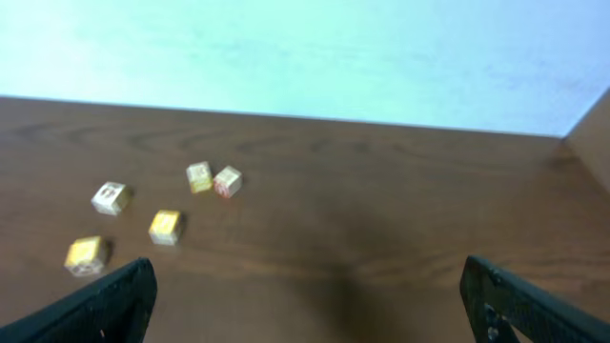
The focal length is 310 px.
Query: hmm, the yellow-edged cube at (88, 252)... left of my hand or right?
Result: Left, no doubt.
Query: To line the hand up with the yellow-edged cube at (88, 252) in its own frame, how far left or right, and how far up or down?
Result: The gripper should go 266 mm to the left and 179 mm down.
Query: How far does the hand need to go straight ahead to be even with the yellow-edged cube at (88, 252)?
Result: Approx. 229 mm.
